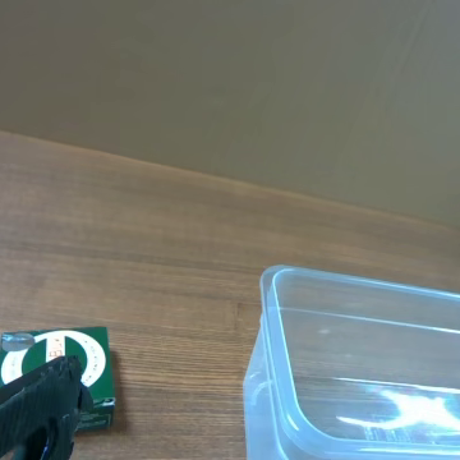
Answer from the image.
Suppose a toy car drives from the green box at 30,346 straight to the photo's right side. Does it have to cross the middle of the photo?
1) no 2) yes

2) yes

From the viewpoint of someone looking back toward the camera, is the container at 373,352 on their left or right?
1) right 2) left

2) left

If a spotlight crossed the photo starting at the right edge, would it light the green box at 30,346 before or after lighting the centre?
1) before 2) after

2) after

